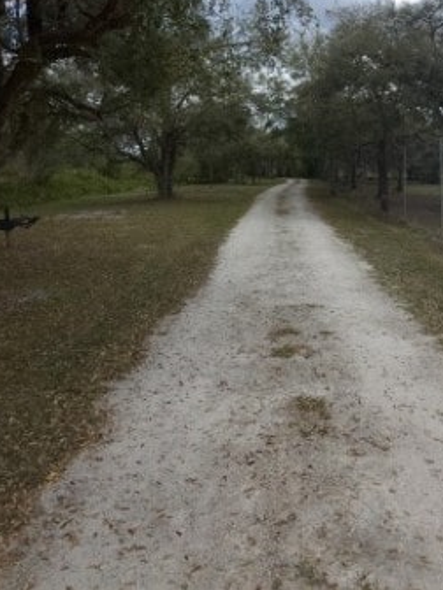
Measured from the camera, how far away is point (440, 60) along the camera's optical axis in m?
22.1

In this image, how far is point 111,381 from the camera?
20.3ft

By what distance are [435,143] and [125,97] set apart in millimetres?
18127

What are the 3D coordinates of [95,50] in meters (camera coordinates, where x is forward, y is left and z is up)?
(8.34, 1.71, 3.29)

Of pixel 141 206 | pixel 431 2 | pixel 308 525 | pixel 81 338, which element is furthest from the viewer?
pixel 141 206

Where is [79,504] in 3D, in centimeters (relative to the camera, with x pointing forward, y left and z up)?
(418, 77, -114)

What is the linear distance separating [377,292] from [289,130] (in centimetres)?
2430

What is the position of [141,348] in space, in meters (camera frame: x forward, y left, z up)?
(7.08, 0.79, -0.49)

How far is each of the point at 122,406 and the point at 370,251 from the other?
8276mm

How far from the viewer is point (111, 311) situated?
8683 mm

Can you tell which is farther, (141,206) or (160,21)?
(141,206)

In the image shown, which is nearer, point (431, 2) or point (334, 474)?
point (334, 474)

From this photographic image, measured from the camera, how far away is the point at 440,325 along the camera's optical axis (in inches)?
287

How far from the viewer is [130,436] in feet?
16.5

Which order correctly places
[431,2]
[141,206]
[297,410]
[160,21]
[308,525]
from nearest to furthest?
[308,525]
[297,410]
[160,21]
[431,2]
[141,206]

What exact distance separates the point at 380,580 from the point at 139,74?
751cm

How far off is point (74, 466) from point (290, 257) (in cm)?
832

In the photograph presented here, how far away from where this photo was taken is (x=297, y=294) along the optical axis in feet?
30.1

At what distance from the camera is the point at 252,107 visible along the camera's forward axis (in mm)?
29205

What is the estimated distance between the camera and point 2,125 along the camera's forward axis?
8.80 m

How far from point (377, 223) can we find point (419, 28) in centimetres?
908

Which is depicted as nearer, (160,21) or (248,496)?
(248,496)

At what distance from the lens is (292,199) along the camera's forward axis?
31.1m
